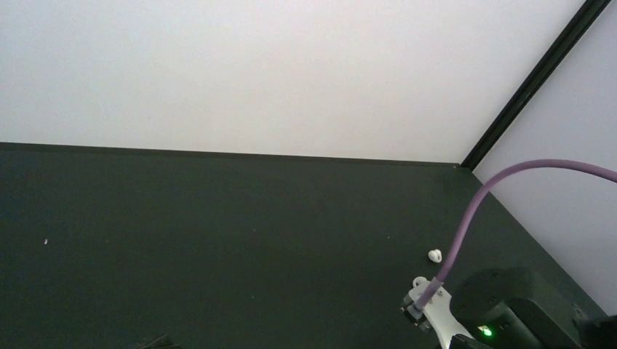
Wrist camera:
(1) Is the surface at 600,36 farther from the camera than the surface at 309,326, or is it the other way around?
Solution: The surface at 600,36.
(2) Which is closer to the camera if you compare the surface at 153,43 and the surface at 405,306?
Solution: The surface at 405,306.
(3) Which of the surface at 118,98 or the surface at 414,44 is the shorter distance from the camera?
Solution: The surface at 118,98.
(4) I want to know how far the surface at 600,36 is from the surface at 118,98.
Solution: 951 millimetres.
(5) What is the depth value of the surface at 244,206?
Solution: 537 millimetres.
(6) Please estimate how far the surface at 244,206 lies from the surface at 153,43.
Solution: 290 millimetres.
